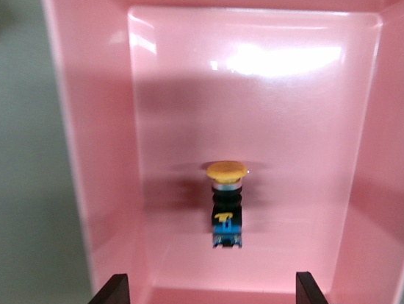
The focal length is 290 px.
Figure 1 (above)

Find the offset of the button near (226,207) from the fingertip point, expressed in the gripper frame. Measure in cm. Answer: It needs 0.7 cm to the right, 1.7 cm up and 10.9 cm forward.
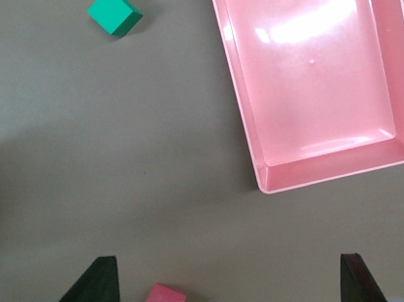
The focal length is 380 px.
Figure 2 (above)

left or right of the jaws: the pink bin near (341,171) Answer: Going by the photo, right.
